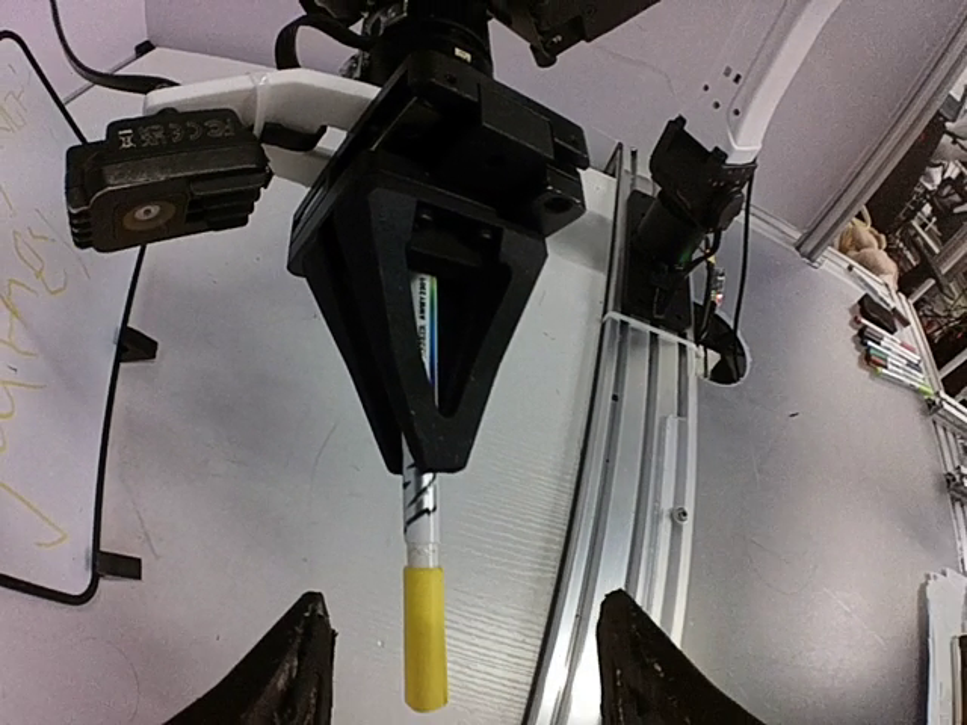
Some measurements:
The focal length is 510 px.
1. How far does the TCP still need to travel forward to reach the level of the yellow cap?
1.8 centimeters
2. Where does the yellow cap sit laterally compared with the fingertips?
1.3 centimeters left
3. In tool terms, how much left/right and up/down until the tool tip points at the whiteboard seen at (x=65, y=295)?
25.1 centimeters left, 1.3 centimeters up
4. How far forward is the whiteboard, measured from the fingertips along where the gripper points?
17.7 centimeters
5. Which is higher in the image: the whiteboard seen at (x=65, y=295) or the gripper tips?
the whiteboard seen at (x=65, y=295)
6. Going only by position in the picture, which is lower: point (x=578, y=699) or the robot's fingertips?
point (x=578, y=699)
